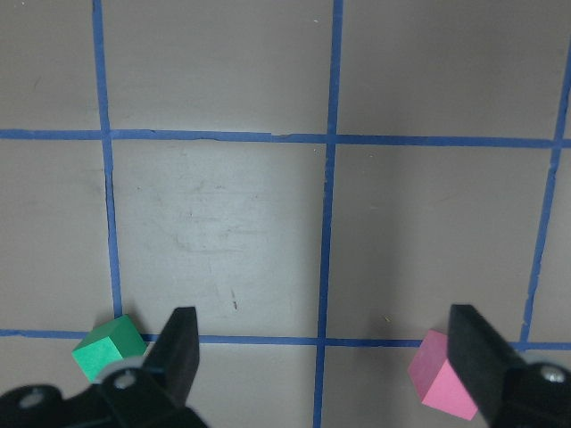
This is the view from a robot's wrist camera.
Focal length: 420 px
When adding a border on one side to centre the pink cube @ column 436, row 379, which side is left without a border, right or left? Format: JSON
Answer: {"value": "left"}
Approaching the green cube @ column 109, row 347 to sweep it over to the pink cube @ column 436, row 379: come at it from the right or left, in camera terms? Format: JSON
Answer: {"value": "left"}
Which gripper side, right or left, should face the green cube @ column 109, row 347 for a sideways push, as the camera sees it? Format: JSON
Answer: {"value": "left"}
